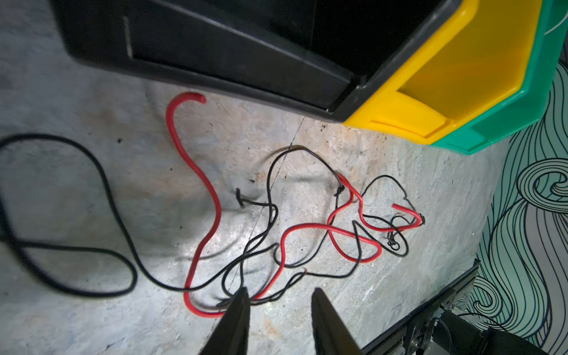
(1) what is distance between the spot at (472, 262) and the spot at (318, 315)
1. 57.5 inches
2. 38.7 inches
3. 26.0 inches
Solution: 3.
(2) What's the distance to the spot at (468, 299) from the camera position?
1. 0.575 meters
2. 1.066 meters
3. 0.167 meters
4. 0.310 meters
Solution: 1.
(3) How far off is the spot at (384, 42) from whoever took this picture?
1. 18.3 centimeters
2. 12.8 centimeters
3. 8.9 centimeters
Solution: 3.
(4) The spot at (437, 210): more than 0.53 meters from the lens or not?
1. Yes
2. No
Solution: 2.
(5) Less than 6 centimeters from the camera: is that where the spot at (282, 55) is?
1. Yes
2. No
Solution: 2.
